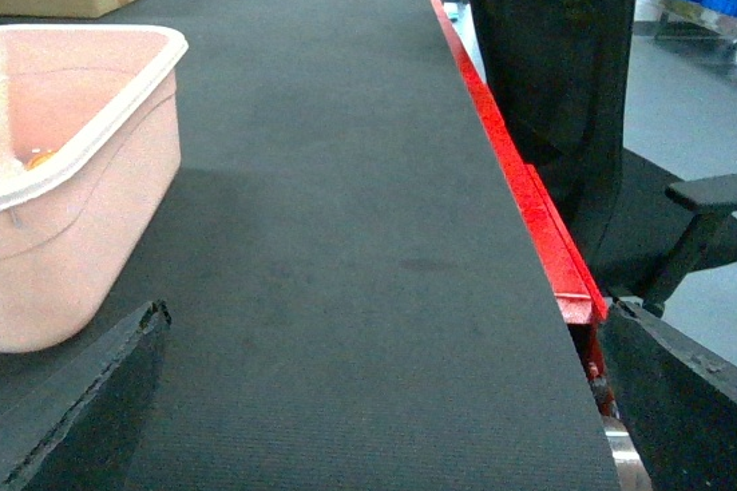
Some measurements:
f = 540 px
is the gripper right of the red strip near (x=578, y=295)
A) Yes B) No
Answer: B)
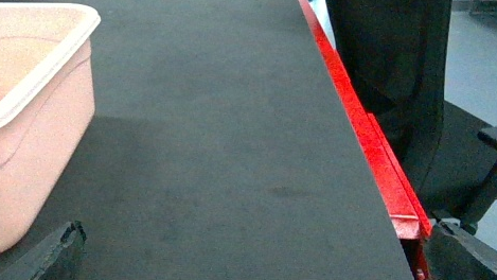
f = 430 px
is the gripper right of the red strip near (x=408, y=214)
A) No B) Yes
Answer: A)
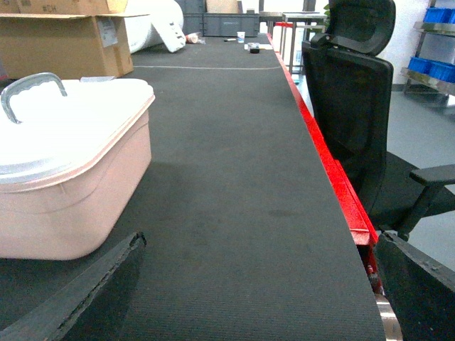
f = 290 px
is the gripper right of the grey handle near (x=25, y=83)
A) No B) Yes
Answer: B)
